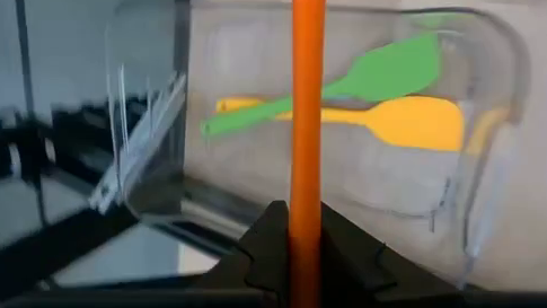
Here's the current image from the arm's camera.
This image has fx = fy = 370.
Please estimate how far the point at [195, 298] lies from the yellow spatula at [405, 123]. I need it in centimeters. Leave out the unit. 26.9
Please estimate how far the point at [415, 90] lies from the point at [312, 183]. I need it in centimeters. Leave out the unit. 21.9
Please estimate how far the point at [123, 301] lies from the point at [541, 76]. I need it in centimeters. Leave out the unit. 28.3
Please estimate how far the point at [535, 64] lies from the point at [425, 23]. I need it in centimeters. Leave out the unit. 7.3
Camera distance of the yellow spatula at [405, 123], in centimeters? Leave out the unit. 27.9
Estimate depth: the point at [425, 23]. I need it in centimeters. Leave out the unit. 25.9
